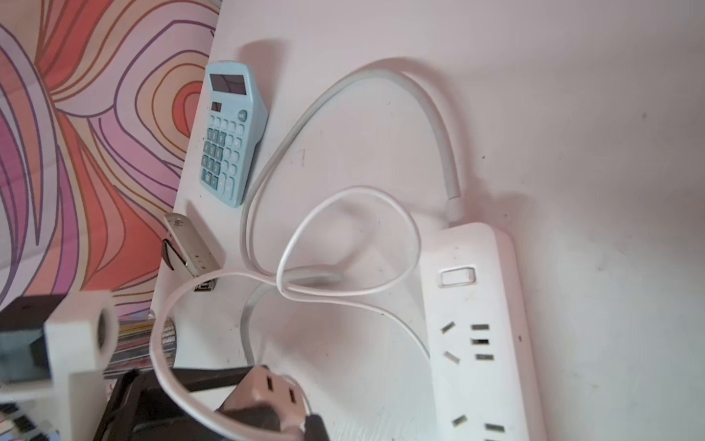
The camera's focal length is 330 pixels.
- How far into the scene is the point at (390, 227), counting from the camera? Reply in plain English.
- From the viewpoint of this photo, the point at (390, 227) is 243 mm away.
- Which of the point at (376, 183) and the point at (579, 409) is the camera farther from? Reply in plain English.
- Between the point at (376, 183) and the point at (579, 409), the object deeper in the scene is the point at (376, 183).
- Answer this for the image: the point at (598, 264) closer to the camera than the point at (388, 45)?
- yes
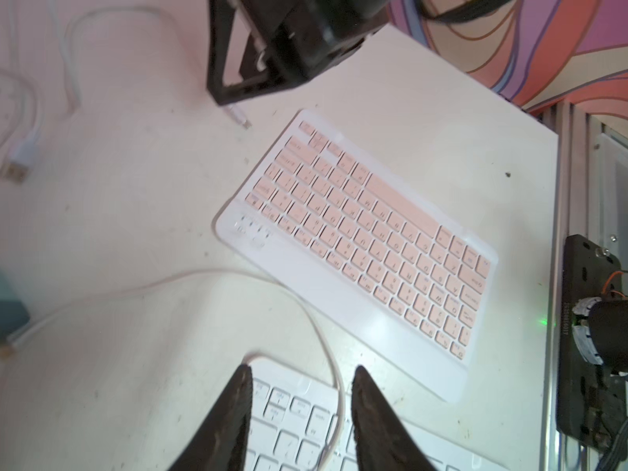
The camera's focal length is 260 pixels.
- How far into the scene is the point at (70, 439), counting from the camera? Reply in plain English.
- From the viewpoint of this photo, the point at (70, 439) is 152 mm away.
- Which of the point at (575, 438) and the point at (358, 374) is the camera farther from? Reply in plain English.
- Between the point at (575, 438) and the point at (358, 374), the object deeper in the scene is the point at (575, 438).
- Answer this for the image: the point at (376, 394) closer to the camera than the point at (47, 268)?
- yes
